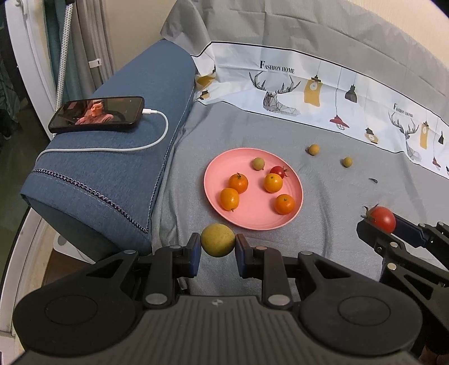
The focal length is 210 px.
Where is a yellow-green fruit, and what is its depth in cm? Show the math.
Pixel: (217, 239)
Edges: (218, 223), (218, 257)
Size in the image = 257 − 223 = 34 px
Actual size ≈ 2.3 cm
Depth = focal length × actual size ÷ size in the image = 210 × 2.3 ÷ 34 = 14.2 cm
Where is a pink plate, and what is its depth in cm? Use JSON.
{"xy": [254, 220], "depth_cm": 37.3}
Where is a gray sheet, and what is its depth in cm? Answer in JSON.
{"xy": [351, 174], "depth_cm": 47.4}
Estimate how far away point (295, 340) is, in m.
0.041
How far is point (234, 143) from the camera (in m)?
0.497
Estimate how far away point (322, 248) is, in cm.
34.8
